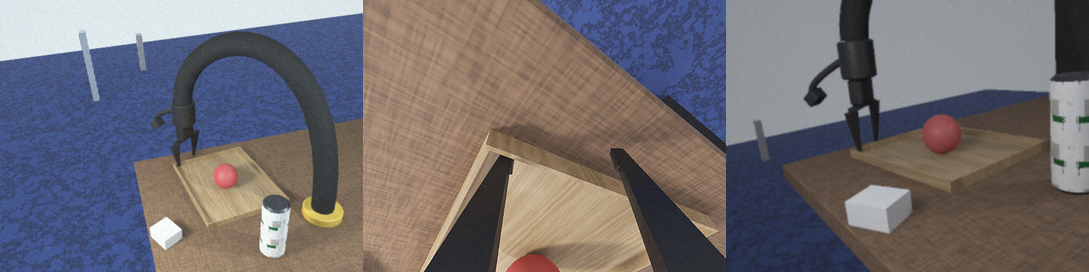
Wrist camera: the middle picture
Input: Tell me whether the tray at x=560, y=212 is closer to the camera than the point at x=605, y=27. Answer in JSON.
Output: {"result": true}
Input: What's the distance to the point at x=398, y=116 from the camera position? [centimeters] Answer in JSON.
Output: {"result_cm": 11.5}
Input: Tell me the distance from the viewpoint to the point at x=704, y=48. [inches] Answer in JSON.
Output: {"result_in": 32.3}
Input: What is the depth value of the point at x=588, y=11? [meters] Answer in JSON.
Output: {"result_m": 0.728}
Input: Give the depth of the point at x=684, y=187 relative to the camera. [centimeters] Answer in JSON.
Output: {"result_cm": 16.6}
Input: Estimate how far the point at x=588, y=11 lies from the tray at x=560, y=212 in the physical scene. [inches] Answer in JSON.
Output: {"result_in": 30.3}
